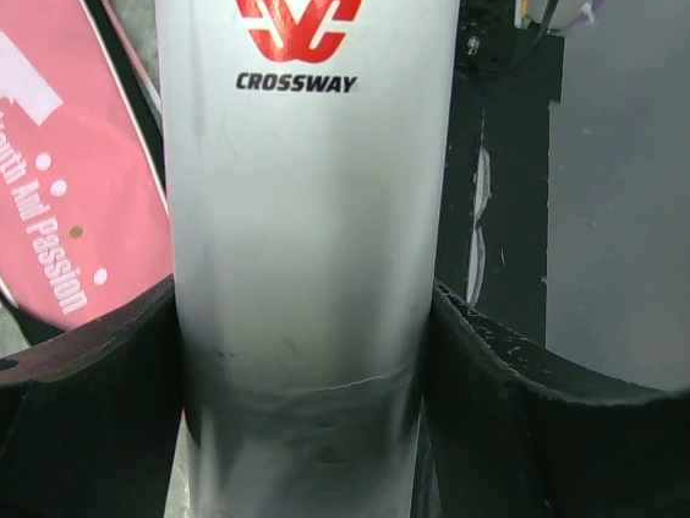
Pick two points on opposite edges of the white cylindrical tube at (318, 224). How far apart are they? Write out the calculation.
Actual size ≈ 5.6 cm
Endpoints: (173, 224), (437, 224)
Apparent size = 437 − 173 = 264 px
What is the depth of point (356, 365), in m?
0.099
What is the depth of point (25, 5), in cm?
36.3
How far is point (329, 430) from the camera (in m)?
0.102
